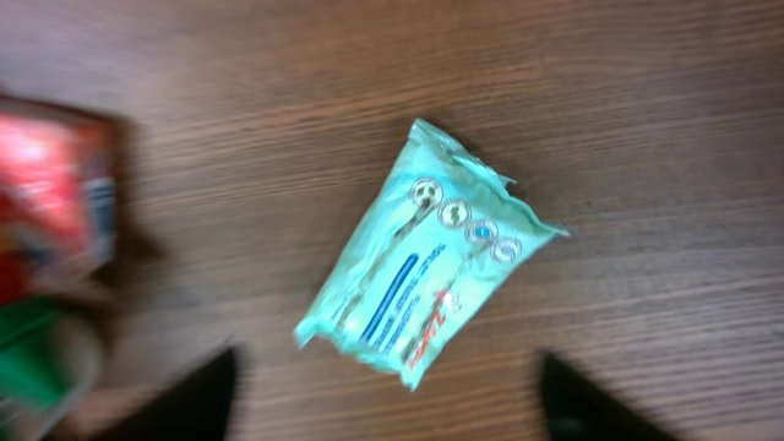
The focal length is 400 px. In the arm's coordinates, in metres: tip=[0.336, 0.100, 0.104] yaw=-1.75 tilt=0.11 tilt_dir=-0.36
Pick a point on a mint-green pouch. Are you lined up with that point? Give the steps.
Mint-green pouch: at (445, 237)
Where the gripper would land: (385, 241)
Offset right in the image: about 0.025 m
Offset up in the image: about 0.002 m
Image right, in the arm's axes = (cos(yaw), sin(yaw)) = (cos(-1.75), sin(-1.75)) = (-0.178, -0.984)
Image up, in the arm's axes = (-sin(yaw), cos(yaw)) = (0.984, -0.178)
Move = offset right * image right + offset up * image up = 0.025 * (-0.178, -0.984) + 0.002 * (0.984, -0.178) = (-0.002, -0.025) m
Target = tip + move = (0.336, 0.100) + (-0.002, -0.025) = (0.334, 0.075) m
Length of the move = sqrt((-0.002)^2 + (-0.025)^2) = 0.025 m
Lined up (within 0.02 m)? 0.025 >= 0.02, so no
